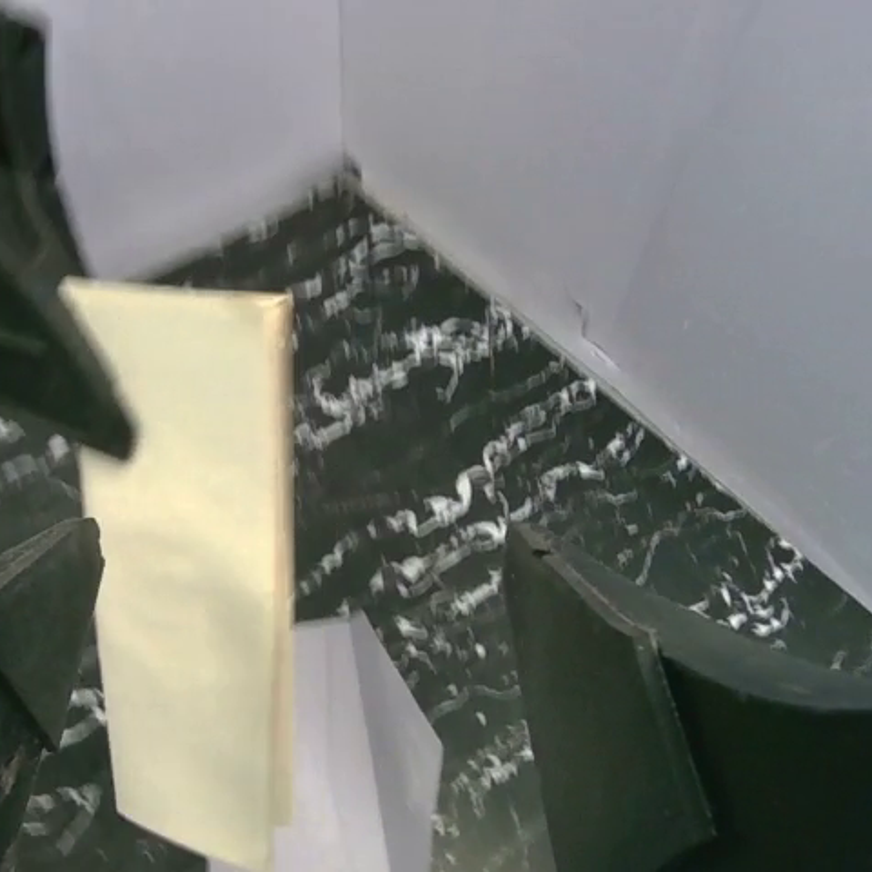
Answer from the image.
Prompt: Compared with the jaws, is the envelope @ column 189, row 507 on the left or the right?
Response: Left.

